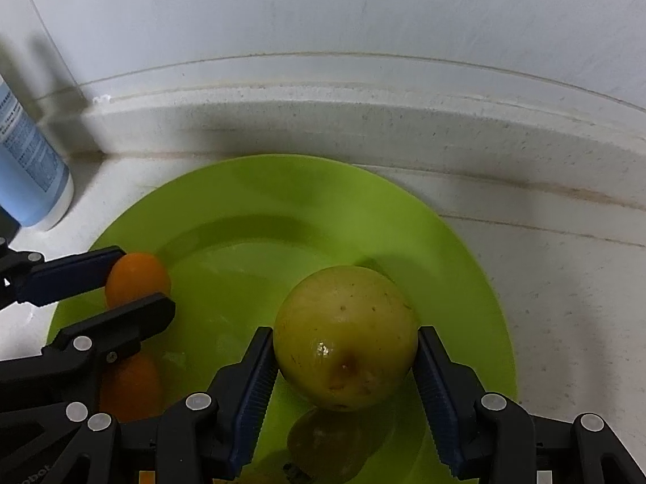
Q1. Of the large yellow-green round fruit located at (x=344, y=330) and the green plate located at (x=237, y=230), which sits deeper in the scene?
A. the green plate
B. the large yellow-green round fruit
A1. A.

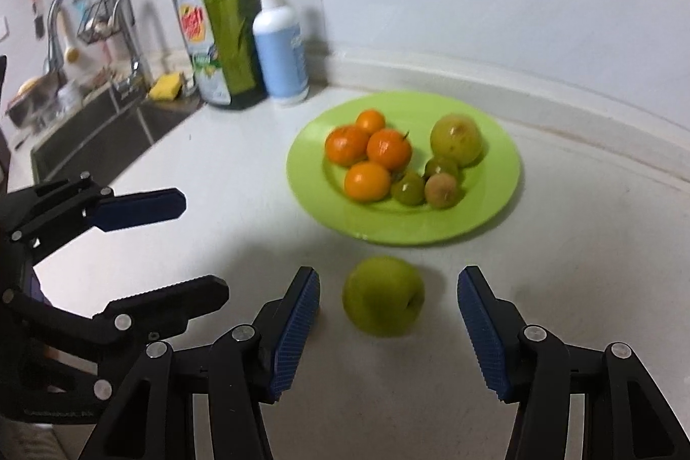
Q2. Of the yellow sponge located at (x=168, y=85) and the yellow-green fruit located at (x=455, y=138), which sits deeper in the scene?
A. the yellow-green fruit
B. the yellow sponge
A2. B.

